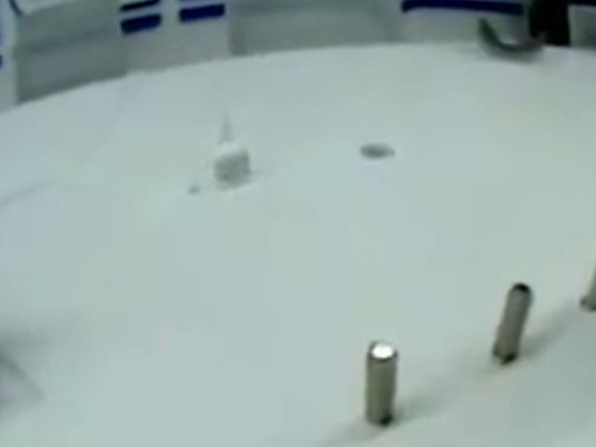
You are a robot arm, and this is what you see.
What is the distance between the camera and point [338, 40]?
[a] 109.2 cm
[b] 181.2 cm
a

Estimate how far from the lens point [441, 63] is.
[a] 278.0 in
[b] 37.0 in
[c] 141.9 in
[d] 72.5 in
b

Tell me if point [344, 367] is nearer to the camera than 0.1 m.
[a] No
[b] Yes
a

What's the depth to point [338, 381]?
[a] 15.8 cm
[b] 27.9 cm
b

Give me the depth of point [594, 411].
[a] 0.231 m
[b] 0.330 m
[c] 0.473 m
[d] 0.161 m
a

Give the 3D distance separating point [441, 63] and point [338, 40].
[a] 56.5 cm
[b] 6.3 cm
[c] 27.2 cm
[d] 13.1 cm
c

